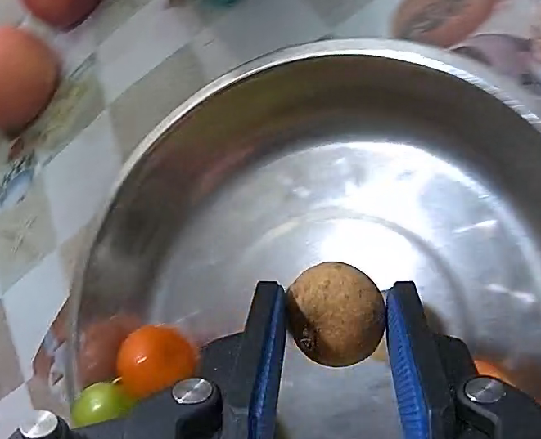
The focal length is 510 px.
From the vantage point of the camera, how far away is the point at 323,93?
0.655ft

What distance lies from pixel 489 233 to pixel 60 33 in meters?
0.348

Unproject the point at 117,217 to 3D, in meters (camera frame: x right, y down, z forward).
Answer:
(-0.072, 0.000, 0.228)

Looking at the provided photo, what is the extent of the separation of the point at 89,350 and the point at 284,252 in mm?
104

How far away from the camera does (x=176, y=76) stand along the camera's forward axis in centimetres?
27.3

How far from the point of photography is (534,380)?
151mm

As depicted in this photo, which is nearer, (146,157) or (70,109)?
(146,157)

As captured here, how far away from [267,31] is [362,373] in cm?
17.5

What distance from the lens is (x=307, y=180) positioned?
0.215 m

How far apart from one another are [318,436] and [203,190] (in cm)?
12.1

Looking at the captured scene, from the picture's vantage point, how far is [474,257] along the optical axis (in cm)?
17.4

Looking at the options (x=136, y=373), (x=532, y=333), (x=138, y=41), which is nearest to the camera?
(x=532, y=333)

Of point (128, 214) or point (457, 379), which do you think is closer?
point (457, 379)

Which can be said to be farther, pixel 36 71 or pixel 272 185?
pixel 36 71

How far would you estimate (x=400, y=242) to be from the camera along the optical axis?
7.47 inches

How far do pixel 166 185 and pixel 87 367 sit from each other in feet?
0.310

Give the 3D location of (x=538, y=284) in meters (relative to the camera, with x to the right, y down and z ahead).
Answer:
(0.093, 0.025, 0.158)

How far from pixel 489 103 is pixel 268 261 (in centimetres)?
11.2

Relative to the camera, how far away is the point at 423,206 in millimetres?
187

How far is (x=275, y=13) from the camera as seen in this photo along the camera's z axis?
0.252 metres

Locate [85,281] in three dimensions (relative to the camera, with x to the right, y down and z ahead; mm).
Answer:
(-88, 30, 226)

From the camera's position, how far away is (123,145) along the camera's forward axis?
10.99 inches

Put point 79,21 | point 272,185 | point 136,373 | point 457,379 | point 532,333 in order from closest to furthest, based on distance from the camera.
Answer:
point 457,379
point 532,333
point 136,373
point 272,185
point 79,21
